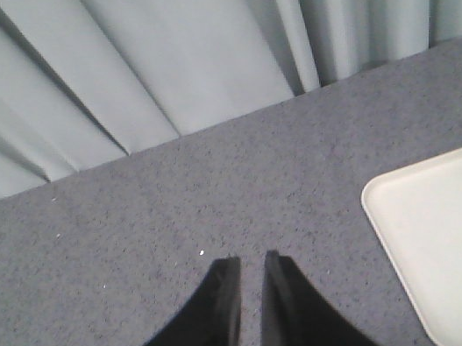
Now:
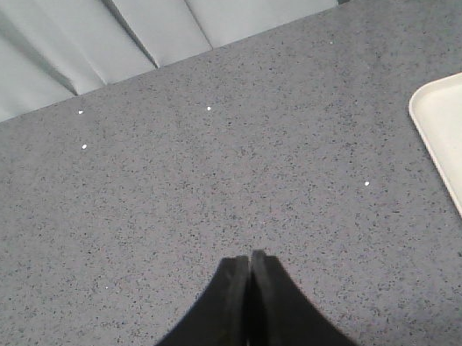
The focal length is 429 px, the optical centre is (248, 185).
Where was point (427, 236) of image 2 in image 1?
[384, 324]
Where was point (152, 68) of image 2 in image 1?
[122, 155]
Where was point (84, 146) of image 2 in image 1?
[58, 235]
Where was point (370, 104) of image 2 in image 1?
[327, 194]
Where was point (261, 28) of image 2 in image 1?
[226, 117]
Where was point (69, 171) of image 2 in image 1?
[42, 261]
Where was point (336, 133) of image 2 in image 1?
[298, 222]
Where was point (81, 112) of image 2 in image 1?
[53, 200]
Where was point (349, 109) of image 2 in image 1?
[309, 198]
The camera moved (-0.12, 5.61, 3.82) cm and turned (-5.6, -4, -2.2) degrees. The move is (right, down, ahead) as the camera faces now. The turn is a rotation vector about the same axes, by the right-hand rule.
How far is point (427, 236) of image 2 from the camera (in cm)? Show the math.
Match in image 1: (384, 324)
Lens distortion: small
Corrected for the turn = (384, 324) rotated by (5.6, 4, 2.2) degrees = (409, 287)
Parallax in y = 287 - 236 = 51 px
Pixels from centre = 287 - 185 = 102 px
Depth = (focal length * move down - pixels from centre * move ahead) / parallax = (429 * 5.61 - 102 * 3.82) / 51 = (2406.69 - 389.64) / 51 = 2017.05 / 51 = 39.5 cm
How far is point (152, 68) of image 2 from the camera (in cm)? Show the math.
Match in image 1: (122, 155)
Lens distortion: small
Corrected for the turn = (122, 155) rotated by (5.6, 4, 2.2) degrees = (155, 109)
Parallax in y = 109 - 68 = 41 px
Pixels from centre = 109 - 185 = -76 px
Depth = (focal length * move down - pixels from centre * move ahead) / parallax = (429 * 5.61 - (-76) * 3.82) / 41 = (2406.69 - (-290.32)) / 41 = 2697.01 / 41 = 65.8 cm
